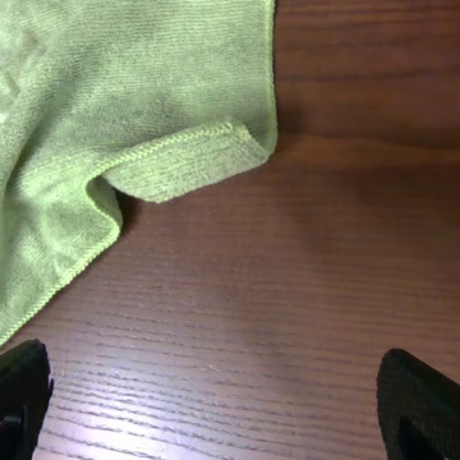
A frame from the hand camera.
[INFO] the yellow-green terry cloth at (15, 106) L/R of the gripper: left
[INFO] the yellow-green terry cloth vertical displacement from end effector boresight, wrist camera (m; count down as positive): -0.04
[INFO] the yellow-green terry cloth approach depth from the jaw tips (m): 0.13
